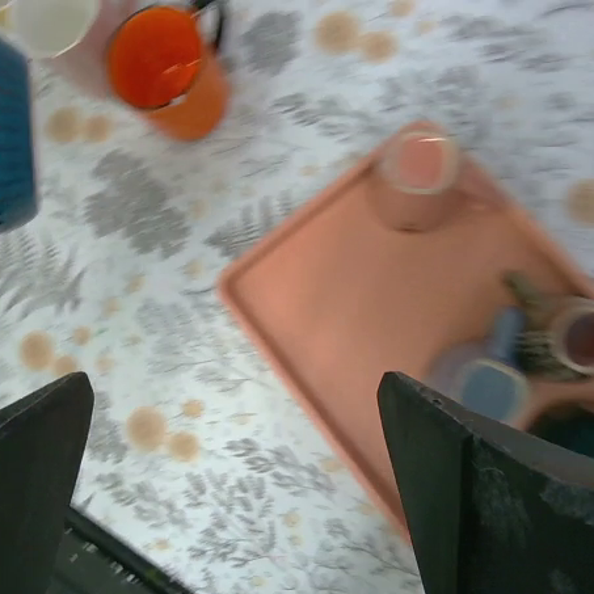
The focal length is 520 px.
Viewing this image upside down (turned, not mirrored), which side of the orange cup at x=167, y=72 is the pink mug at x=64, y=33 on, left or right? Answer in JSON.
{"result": "right"}
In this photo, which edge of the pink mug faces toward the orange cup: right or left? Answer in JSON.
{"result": "right"}
